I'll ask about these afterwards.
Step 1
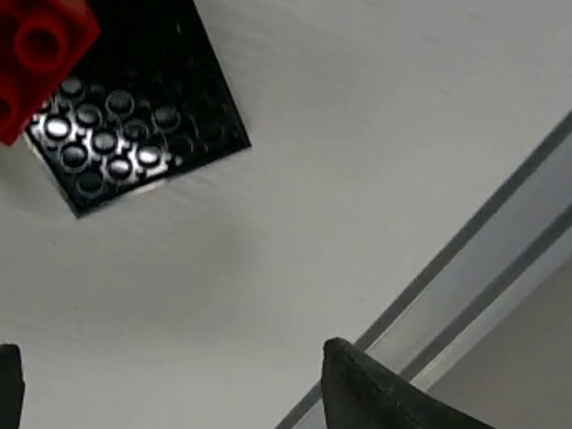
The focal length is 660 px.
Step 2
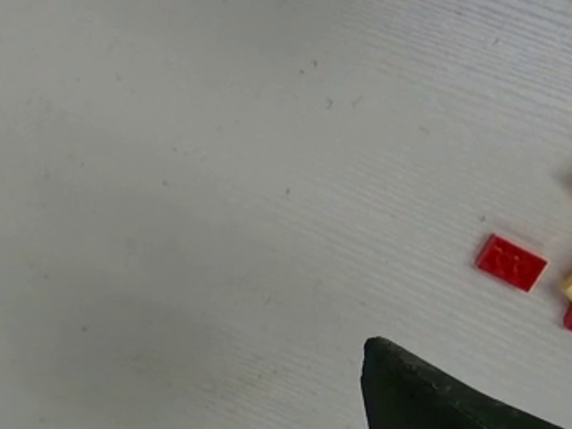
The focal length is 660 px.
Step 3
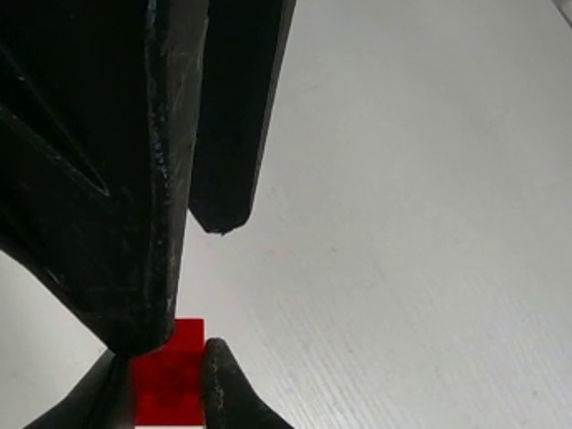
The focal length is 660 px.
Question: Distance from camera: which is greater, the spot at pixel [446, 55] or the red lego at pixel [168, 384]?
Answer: The spot at pixel [446, 55].

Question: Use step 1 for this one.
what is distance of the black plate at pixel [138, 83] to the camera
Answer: 15 centimeters.

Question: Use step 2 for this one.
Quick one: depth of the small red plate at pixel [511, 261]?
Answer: 30 centimeters.

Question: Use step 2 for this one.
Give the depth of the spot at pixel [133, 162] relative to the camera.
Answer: 32 centimeters.

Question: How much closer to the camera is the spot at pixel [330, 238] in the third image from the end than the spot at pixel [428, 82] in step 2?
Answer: 10 centimeters.

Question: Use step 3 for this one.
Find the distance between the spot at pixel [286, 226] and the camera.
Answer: 36 centimeters.

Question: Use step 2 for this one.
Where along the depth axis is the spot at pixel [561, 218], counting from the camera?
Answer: 30 centimeters.

